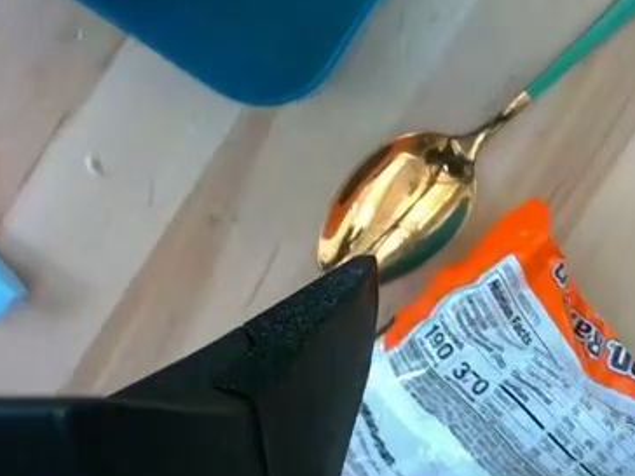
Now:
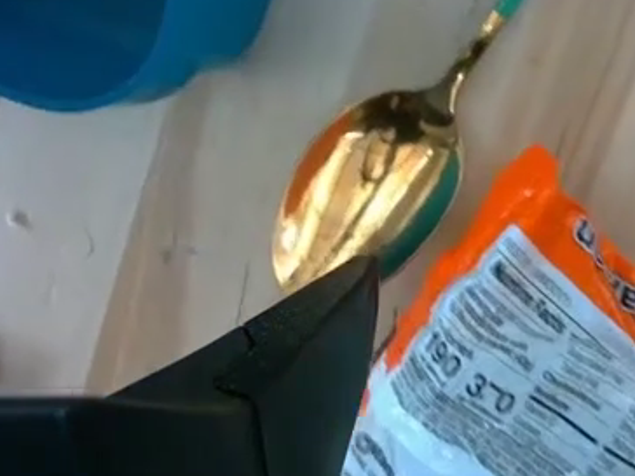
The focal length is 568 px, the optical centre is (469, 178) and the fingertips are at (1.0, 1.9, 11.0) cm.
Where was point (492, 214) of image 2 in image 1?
[495, 243]
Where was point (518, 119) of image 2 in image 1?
[521, 177]
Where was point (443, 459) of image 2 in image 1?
[422, 425]
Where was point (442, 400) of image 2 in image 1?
[432, 377]
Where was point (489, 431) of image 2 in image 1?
[463, 407]
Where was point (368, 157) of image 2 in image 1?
[414, 175]
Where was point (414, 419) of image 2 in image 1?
[405, 389]
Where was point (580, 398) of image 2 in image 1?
[537, 393]
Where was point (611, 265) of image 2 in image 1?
[572, 301]
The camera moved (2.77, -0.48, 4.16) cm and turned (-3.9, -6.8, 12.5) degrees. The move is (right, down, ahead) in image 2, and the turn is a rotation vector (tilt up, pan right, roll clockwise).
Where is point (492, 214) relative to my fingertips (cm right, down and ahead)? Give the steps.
Match in image 1: (495, 243)
Lens distortion: small
Corrected for the turn = (495, 243) rotated by (3.9, 6.8, -12.5) degrees = (572, 190)
Disparity in x = 572 − 492 = 80 px
Pixels from centre = 572 − 469 = 103 px
Depth = (focal length × move right − pixels from centre × move ahead) / disparity = (568 × 2.77 − 103 × 4.16) / 80 = (1573.36 − 428.48) / 80 = 1144.88 / 80 = 14.3 cm
Right of the camera = (x − centre x) × depth / focal length = (492 − 469) × 14.3 / 568 = 0.6 cm
Down from the camera = (y − centre y) × depth / focal length = (214 − 178) × 14.3 / 568 = 0.9 cm
From the fingertips = (right, down, depth) − fingertips = (0.6, 0.9, 14.3) − (1.0, 1.9, 11.0) = (-0.4, -1.0, 3.3) cm
Is that point where the fingertips would close? no
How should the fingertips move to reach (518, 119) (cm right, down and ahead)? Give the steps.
Match in image 1: (521, 177)
Lens distortion: small
Corrected for the turn = (521, 177) rotated by (3.9, 6.8, -12.5) degrees = (584, 119)
Disparity in x = 584 − 518 = 66 px
Pixels from centre = 584 − 469 = 115 px
Depth = (focal length × move right − pixels from centre × move ahead) / disparity = (568 × 2.77 − 115 × 4.16) / 66 = (1573.36 − 478.4) / 66 = 1094.96 / 66 = 16.6 cm
Right of the camera = (x − centre x) × depth / focal length = (518 − 469) × 16.6 / 568 = 1.4 cm
Down from the camera = (y − centre y) × depth / focal length = (119 − 178) × 16.6 / 568 = -1.7 cm
From the fingertips = (right, down, depth) − fingertips = (1.4, -1.7, 16.6) − (1.0, 1.9, 11.0) = (0.4, -3.6, 5.6) cm
Is that point where the fingertips would close? no
